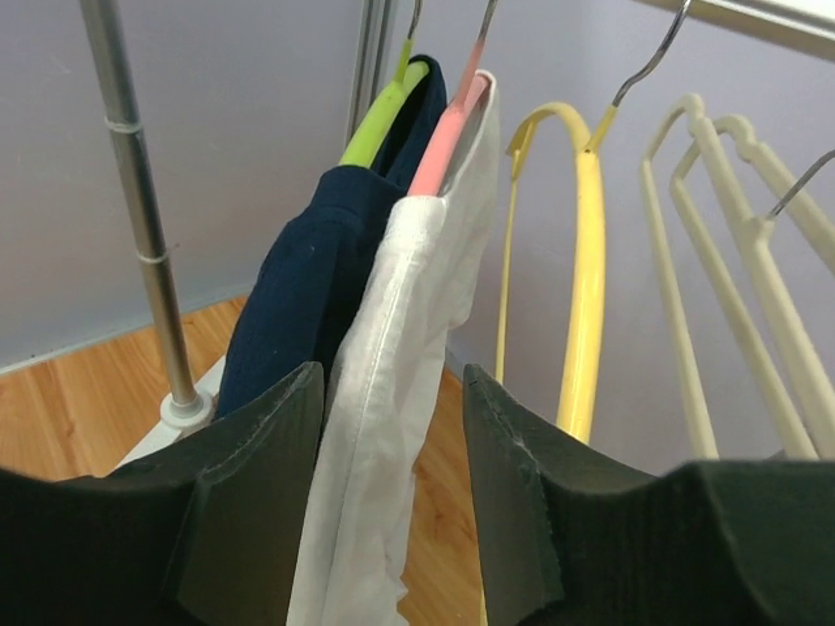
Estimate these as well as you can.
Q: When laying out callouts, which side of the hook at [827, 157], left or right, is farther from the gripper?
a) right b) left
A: a
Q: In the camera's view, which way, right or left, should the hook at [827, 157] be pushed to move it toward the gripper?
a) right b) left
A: b
